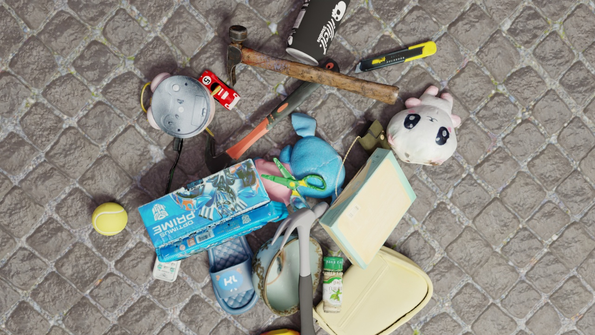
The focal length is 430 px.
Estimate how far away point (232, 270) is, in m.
0.845
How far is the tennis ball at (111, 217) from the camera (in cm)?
84.6
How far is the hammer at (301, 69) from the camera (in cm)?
80.4
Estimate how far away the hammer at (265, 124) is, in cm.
84.4
